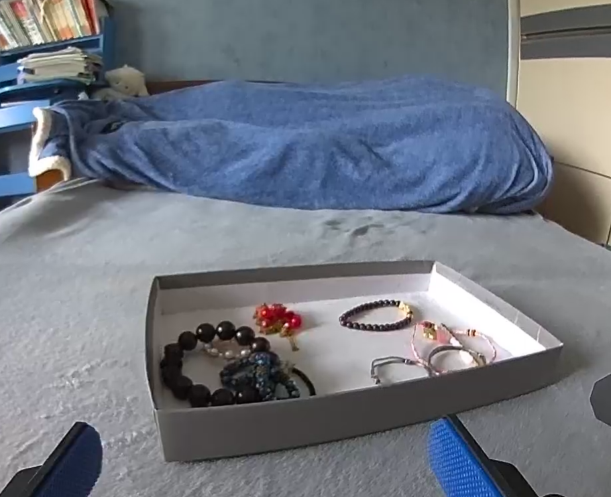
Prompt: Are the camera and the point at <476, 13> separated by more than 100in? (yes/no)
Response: No

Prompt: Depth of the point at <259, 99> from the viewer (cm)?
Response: 117.6cm

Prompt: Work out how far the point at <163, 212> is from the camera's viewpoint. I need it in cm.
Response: 74.4cm

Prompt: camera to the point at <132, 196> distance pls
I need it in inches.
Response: 34.3in

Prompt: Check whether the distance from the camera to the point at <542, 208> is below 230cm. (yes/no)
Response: Yes

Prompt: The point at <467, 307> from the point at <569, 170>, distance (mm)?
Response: 1589mm

